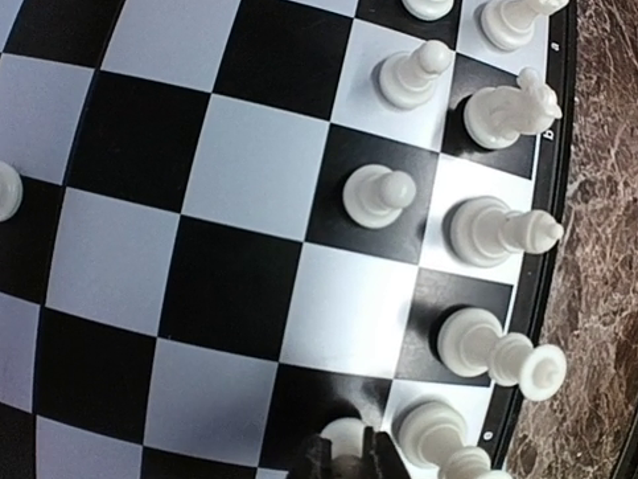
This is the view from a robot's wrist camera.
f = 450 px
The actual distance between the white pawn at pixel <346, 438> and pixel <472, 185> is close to 7.5 cm.
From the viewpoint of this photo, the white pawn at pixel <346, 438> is 10.4 cm away.
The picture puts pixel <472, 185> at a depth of 12.2 cm.
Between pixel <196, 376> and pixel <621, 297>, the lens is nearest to pixel <196, 376>.
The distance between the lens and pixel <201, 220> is 11.0 cm.
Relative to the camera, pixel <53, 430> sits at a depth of 10.4 cm.
